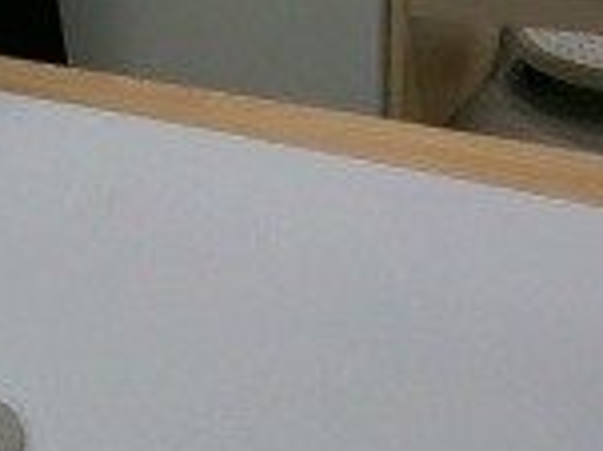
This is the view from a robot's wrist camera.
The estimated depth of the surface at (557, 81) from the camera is 2.073 meters.
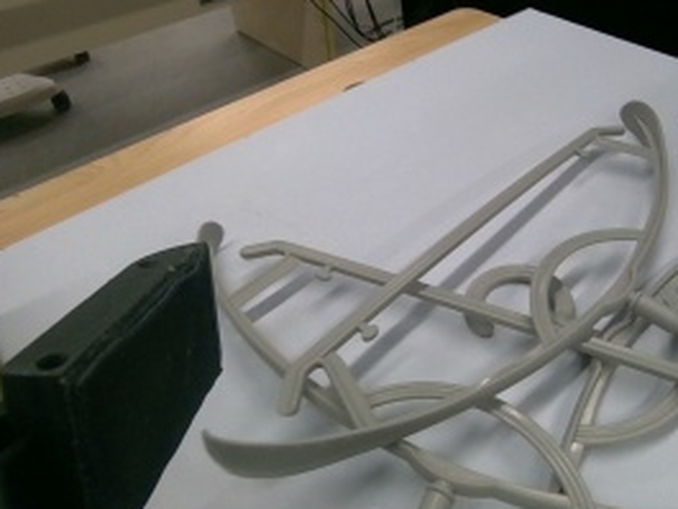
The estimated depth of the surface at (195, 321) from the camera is 0.088 meters.
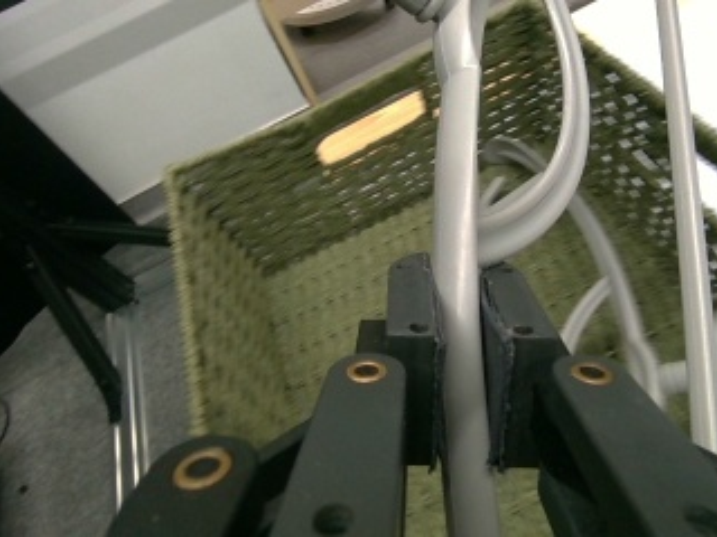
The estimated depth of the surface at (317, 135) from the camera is 0.323 meters.
